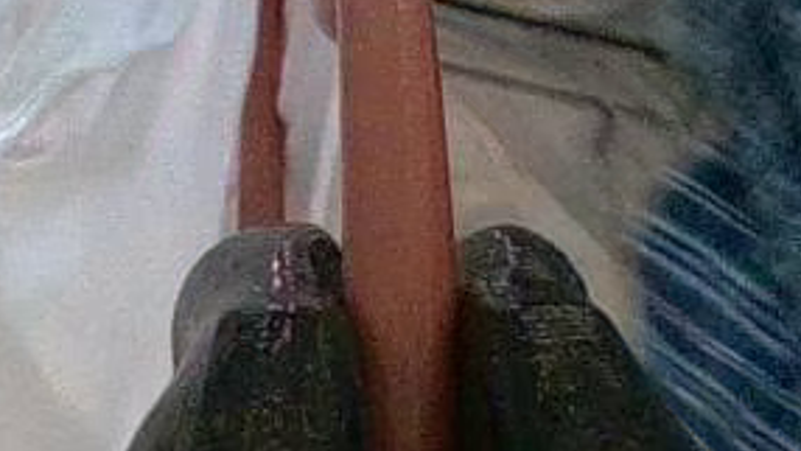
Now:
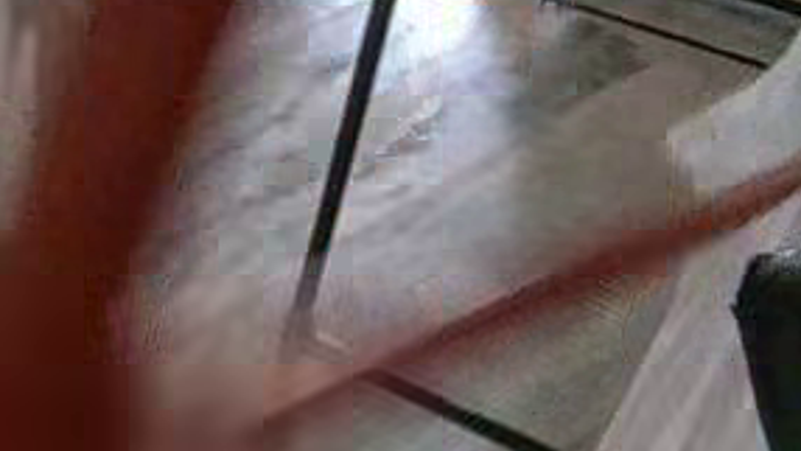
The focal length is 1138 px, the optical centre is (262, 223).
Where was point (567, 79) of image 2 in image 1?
hidden
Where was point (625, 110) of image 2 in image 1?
hidden
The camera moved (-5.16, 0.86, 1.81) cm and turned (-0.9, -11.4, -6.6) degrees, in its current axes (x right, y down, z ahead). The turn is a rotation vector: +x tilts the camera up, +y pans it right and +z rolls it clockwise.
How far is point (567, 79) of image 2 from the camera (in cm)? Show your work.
In image 1: hidden, so can't triangulate
Estimated depth: about 128.2 cm
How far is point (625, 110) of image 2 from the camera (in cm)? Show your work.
In image 1: hidden, so can't triangulate
Estimated depth: about 125.0 cm
